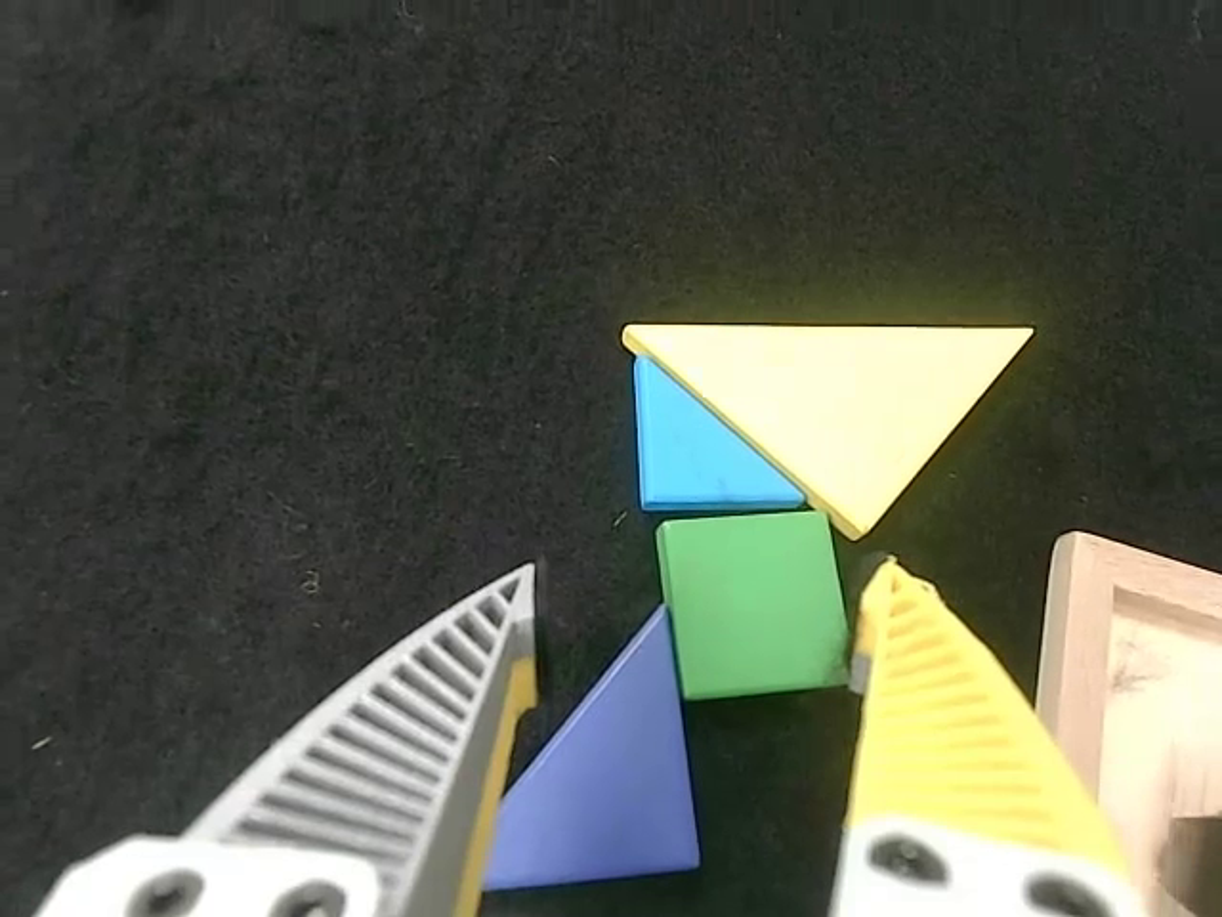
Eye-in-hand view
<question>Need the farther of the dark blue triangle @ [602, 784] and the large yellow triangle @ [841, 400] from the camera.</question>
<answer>large yellow triangle</answer>
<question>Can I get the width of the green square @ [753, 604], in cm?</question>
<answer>3.5</answer>
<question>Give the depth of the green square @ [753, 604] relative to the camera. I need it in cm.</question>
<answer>17.3</answer>
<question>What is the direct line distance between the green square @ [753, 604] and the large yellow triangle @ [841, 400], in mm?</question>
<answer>51</answer>
